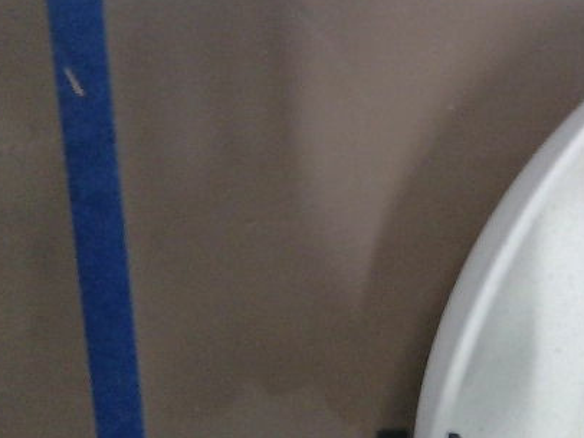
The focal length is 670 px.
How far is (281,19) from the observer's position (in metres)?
0.156

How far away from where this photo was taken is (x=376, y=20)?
163mm

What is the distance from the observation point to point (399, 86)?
0.168 metres

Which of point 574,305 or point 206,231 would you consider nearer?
point 206,231

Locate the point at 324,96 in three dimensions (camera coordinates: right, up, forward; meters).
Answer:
(0.008, 0.029, 0.162)

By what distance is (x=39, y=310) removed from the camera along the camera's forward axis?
0.148 metres

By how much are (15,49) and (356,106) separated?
0.244 ft

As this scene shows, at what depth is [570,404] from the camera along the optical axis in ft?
0.632

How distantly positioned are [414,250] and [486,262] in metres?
0.022

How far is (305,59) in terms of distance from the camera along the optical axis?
0.159m

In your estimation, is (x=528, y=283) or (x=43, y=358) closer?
(x=43, y=358)

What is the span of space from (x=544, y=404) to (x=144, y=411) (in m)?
0.112

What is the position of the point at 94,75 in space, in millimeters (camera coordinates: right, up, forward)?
(-40, 29, 145)

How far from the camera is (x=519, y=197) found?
16.7cm

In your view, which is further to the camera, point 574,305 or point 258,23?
point 574,305

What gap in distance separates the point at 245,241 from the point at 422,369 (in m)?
0.065

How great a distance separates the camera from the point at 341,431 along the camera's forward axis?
179mm

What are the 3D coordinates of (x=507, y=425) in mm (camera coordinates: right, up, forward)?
(61, -59, 184)

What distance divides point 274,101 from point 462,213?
0.202ft

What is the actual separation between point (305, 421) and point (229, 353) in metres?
0.030

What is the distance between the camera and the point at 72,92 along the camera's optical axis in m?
0.144
